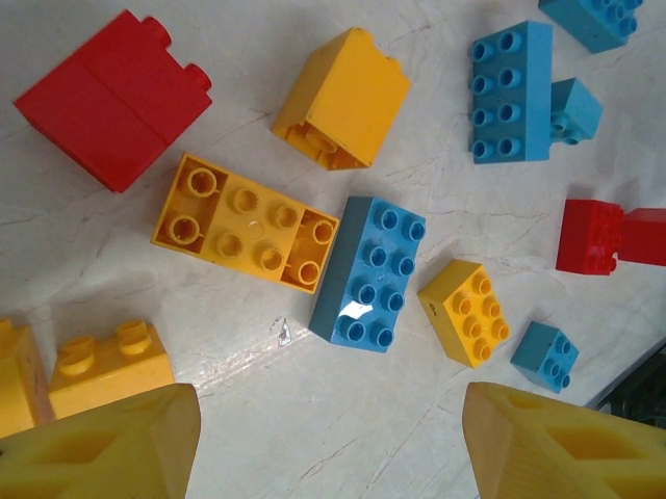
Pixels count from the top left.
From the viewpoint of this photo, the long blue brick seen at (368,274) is 173 millimeters away.
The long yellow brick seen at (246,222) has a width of 31 millimeters.
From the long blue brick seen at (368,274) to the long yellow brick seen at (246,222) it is 58 millimeters.
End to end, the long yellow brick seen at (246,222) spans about 62 millimeters.
